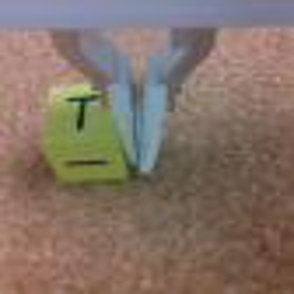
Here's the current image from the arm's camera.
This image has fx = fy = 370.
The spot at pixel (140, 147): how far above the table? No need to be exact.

2 cm.

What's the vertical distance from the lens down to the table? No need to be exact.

16 cm.

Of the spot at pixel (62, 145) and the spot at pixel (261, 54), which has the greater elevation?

The spot at pixel (62, 145).

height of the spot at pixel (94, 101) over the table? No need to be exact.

3 cm.

